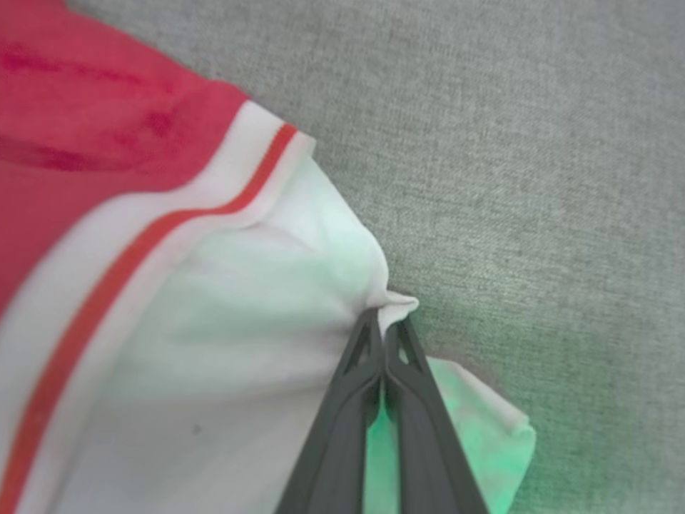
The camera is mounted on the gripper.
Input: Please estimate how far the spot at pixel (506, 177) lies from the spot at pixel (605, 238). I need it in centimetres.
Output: Roughly 3.6 centimetres in a straight line.
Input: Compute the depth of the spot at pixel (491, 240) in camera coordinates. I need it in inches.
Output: It's roughly 4.0 inches from the lens.
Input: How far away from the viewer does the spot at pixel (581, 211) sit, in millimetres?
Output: Roughly 102 millimetres from the viewpoint.
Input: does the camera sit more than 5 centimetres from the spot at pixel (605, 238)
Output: yep
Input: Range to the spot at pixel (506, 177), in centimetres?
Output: It's about 10.3 centimetres away.
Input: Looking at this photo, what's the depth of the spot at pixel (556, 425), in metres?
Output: Approximately 0.096 metres.
